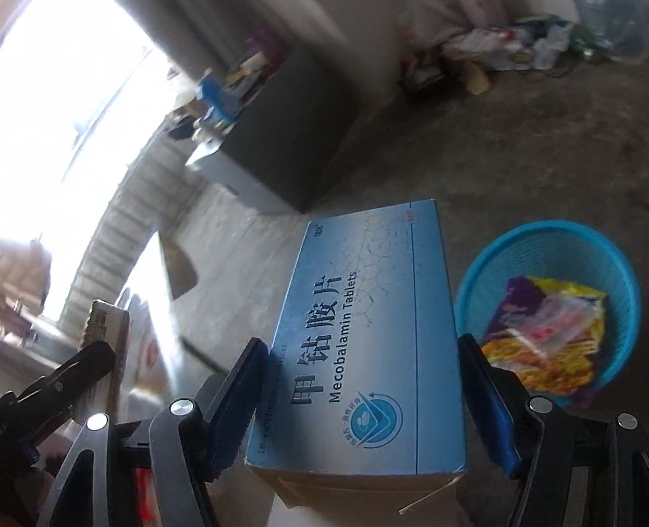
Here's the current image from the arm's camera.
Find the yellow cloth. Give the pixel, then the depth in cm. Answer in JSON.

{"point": null, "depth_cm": null}

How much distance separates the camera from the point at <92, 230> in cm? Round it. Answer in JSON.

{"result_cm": 189}

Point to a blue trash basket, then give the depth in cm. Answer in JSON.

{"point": [589, 259], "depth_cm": 34}

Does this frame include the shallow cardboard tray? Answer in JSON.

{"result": false}

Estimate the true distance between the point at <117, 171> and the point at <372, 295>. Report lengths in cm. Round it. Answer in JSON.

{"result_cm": 238}

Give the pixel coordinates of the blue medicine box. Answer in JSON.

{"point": [370, 336]}

